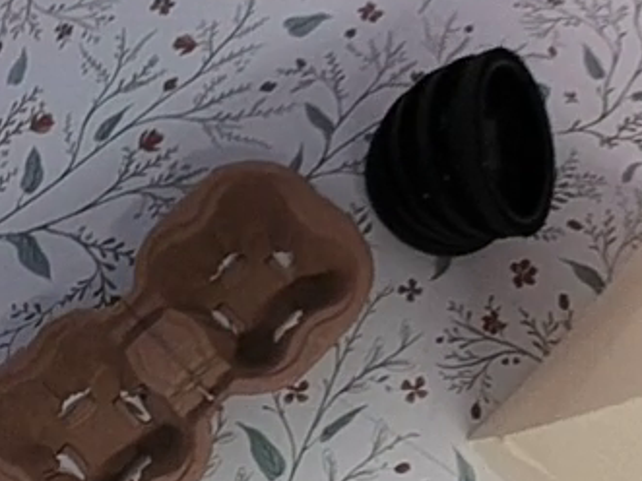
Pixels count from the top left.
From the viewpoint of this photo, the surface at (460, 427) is 337 mm away.
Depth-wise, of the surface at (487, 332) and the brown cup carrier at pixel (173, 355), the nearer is the brown cup carrier at pixel (173, 355).
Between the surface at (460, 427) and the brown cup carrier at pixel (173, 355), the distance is 154 mm.
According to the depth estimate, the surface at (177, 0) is 425 mm from the camera.
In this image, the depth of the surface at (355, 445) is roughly 331 mm.
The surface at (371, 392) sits 341 mm from the camera.
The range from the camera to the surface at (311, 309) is 330 mm.
